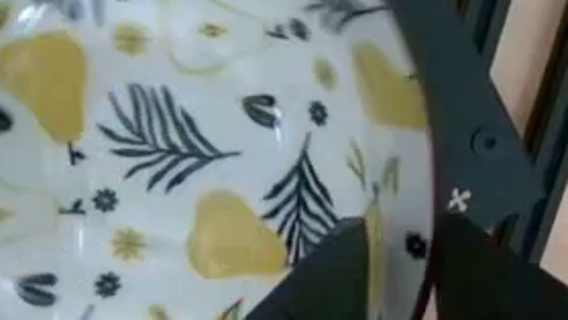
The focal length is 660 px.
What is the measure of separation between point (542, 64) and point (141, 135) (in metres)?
0.239

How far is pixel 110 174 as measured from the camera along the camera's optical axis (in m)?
0.139

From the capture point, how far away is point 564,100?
1.002 ft

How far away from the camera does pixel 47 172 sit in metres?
0.140

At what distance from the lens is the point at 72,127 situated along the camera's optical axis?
0.140 m

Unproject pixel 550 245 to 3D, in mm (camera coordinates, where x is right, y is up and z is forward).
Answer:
(142, -45, 343)

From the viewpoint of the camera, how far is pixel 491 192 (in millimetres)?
187

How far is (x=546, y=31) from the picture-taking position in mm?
310

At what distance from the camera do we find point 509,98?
31.8 cm

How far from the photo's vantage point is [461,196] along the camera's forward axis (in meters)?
0.187

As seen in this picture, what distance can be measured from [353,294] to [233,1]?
0.075 m

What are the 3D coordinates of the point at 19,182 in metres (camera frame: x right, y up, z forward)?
(-0.054, -0.004, 0.140)

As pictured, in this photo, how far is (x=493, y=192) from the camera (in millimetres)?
187

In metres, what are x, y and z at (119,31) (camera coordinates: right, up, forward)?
(-0.034, 0.027, 0.137)

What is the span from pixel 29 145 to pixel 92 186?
1.6cm
